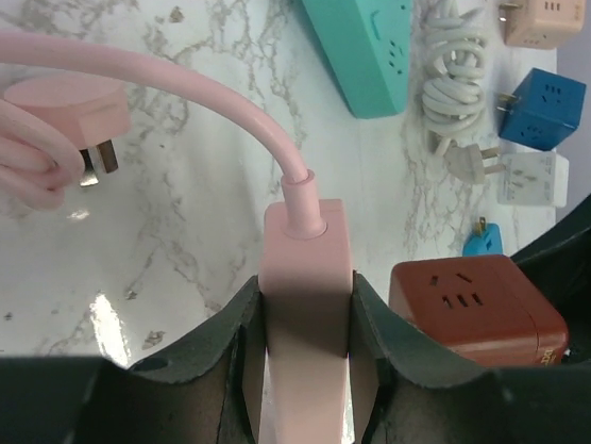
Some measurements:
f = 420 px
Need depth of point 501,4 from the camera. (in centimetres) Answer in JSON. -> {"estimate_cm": 45.4}
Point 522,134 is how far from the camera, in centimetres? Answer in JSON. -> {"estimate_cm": 45.3}
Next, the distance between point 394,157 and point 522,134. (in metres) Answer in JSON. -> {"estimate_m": 0.221}
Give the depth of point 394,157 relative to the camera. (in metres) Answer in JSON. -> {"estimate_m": 0.326}
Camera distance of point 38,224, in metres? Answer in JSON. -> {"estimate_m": 0.160}
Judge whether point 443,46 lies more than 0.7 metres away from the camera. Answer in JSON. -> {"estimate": false}
